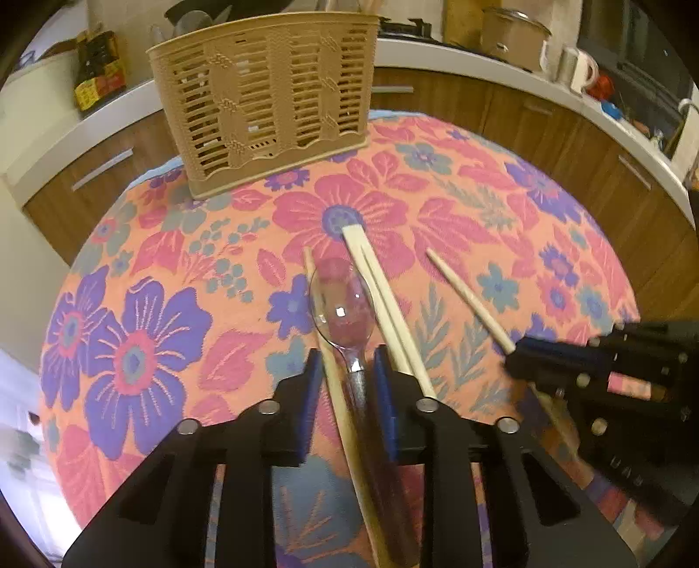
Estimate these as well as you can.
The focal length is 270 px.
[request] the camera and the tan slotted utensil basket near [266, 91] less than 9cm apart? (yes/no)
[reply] no
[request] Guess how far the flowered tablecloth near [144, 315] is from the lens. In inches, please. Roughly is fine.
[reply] approximately 6in
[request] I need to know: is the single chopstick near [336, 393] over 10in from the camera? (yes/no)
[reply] no
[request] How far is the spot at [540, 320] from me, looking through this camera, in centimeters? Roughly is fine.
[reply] approximately 15cm
